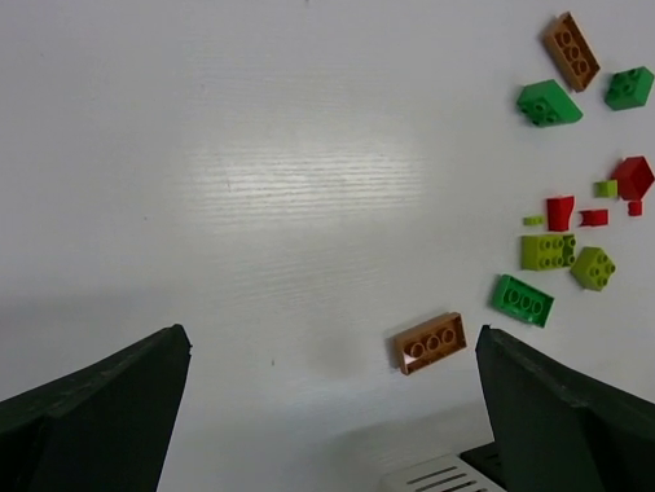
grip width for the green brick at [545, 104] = 46 mm
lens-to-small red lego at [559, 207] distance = 465 mm
